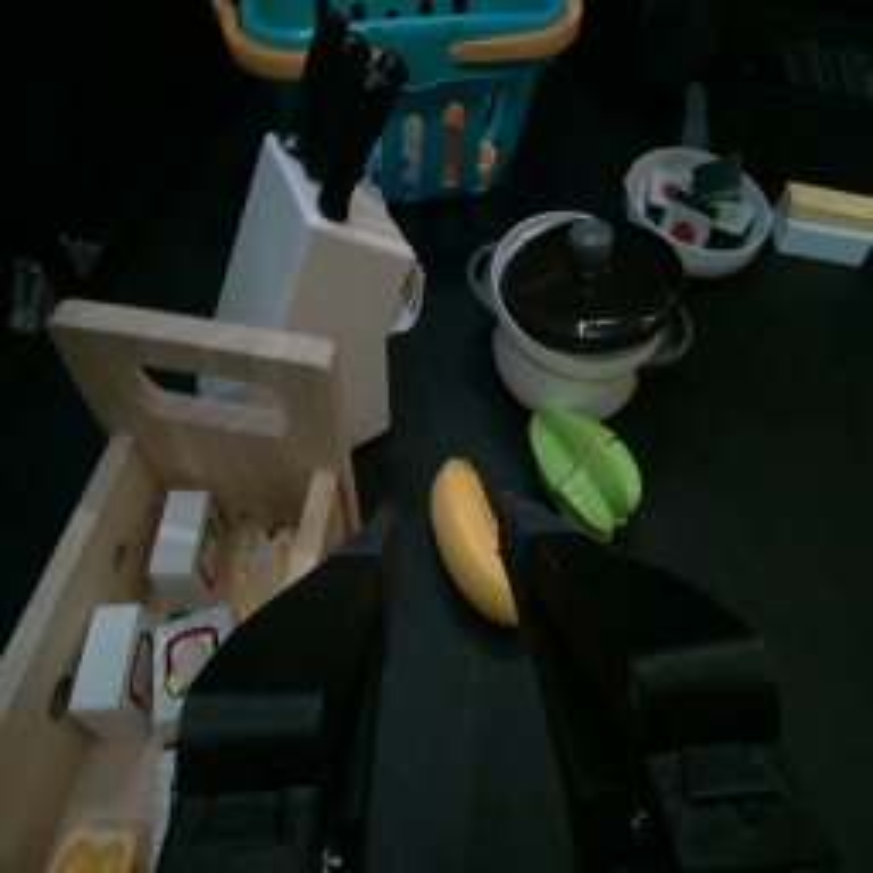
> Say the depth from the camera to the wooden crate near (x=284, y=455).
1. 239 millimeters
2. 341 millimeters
1
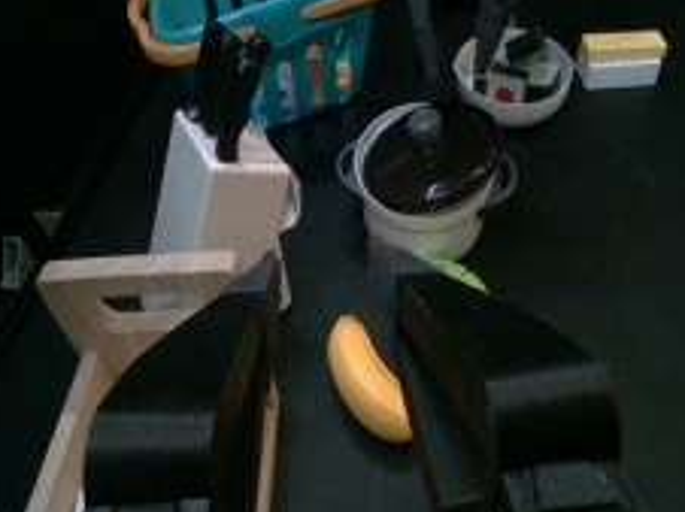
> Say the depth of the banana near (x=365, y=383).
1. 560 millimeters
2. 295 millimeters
2
